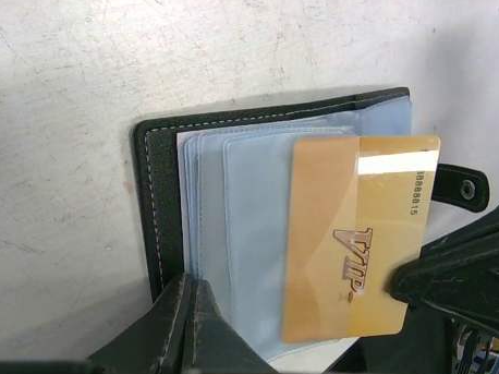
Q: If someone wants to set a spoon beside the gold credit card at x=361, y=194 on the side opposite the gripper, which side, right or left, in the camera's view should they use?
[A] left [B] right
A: [B]
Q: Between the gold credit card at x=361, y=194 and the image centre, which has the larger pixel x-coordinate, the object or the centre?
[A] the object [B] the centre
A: [A]
